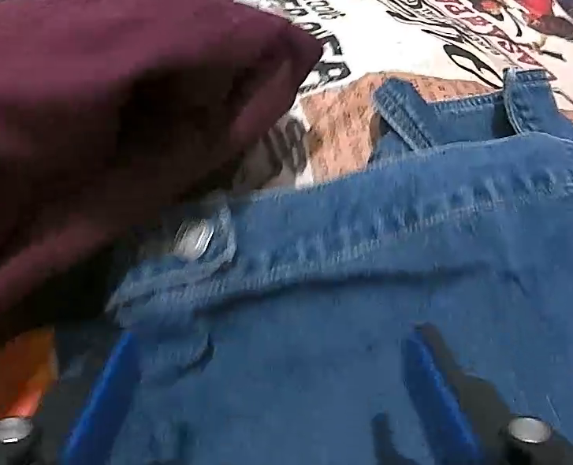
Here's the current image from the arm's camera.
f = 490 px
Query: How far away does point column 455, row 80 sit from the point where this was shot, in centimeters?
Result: I'd say 33.4 centimeters.
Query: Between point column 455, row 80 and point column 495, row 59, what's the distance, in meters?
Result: About 0.096 meters, straight-line.
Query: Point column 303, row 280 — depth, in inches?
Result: Approximately 8.3 inches.
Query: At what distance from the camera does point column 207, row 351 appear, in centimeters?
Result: Roughly 20.6 centimeters.
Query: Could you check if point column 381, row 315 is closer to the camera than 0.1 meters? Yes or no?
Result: no
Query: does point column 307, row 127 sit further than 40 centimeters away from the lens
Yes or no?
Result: no
